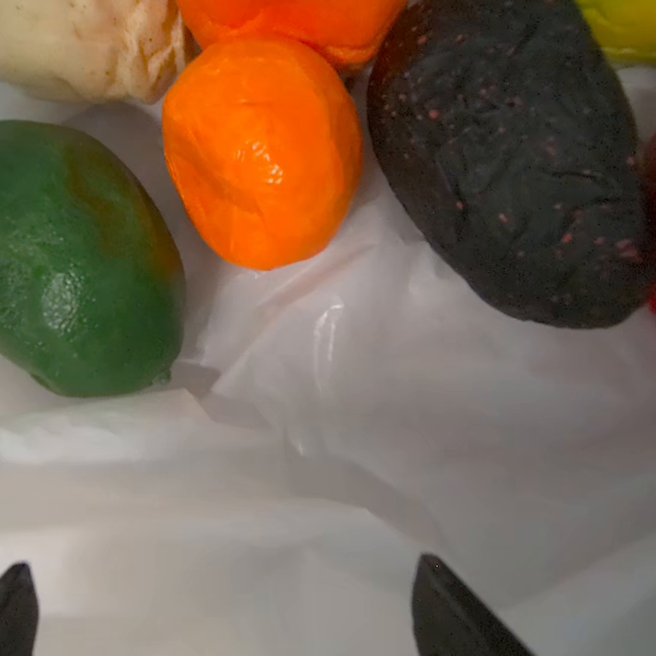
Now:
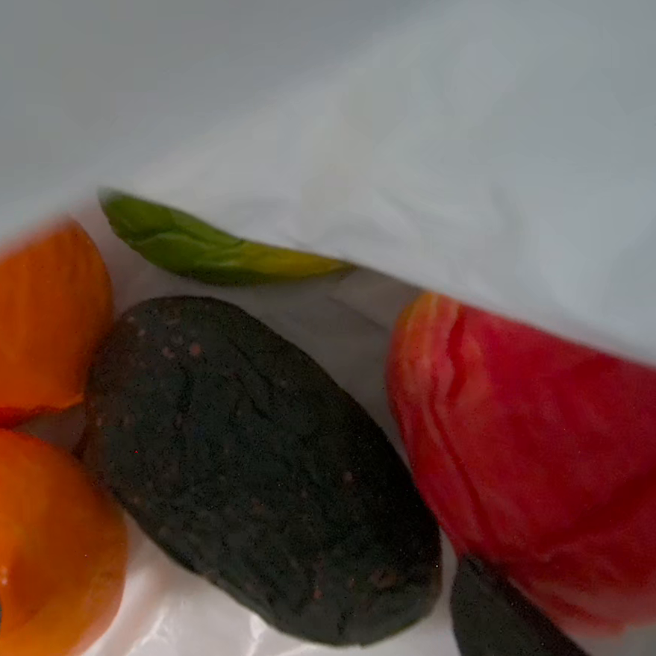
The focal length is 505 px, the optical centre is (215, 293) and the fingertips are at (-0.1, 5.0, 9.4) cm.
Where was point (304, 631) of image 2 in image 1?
[521, 277]
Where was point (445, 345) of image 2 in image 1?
out of view
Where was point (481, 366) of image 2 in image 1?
out of view
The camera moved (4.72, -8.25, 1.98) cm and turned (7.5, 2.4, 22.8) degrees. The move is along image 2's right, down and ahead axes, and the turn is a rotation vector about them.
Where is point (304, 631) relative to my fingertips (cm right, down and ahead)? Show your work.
Same point in image 1: (521, 277)
Lens distortion: small
Corrected for the turn = (521, 277) rotated by (-7.5, -2.4, -22.8) degrees = (474, 231)
Parallax in y = 231 - 631 = -400 px
Pixels from centre = 231 - 293 = -62 px
Depth = (focal length * move down - pixels from centre * move ahead) / parallax = (505 * (-8.25) - (-62) * 1.98) / (-400) = (-4166.25 - (-122.76)) / (-400) = -4043.49 / (-400) = 10.1 cm
Right of the camera: about 1.8 cm
Down from the camera: about 6.3 cm
Offset = (right, down, depth) - fingertips = (1.8, 6.3, 10.1) - (-0.1, 5.0, 9.4) = (1.9, 1.3, 0.7) cm
Between the fingers? maybe
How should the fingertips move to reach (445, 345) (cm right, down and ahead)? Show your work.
Same point in image 1: out of view, so can't triangulate
Depth: about 9.5 cm
Right of the camera = (x - centre x) * depth / focal length = (445 - 215) * 9.5 / 505 = 4.3 cm
Down from the camera = (y - centre y) * depth / focal length = (345 - 293) * 9.5 / 505 = 1.0 cm
Offset = (right, down, depth) - fingertips = (4.3, 1.0, 9.5) - (-0.1, 5.0, 9.4) = (4.4, -4.0, 0.1) cm
Between the fingers? no
